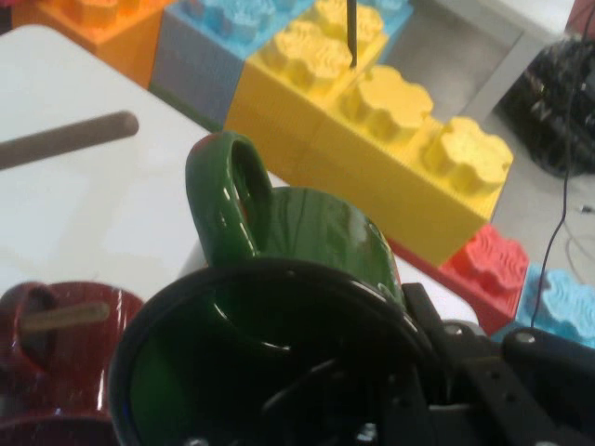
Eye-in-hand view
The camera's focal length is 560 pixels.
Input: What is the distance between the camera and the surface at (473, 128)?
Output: 0.955 m
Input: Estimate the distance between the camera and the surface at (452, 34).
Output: 2.543 m
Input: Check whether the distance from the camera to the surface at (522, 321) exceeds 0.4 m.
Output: Yes
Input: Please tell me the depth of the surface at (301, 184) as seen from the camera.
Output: 1.038 m
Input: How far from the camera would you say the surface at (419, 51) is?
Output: 2.369 m
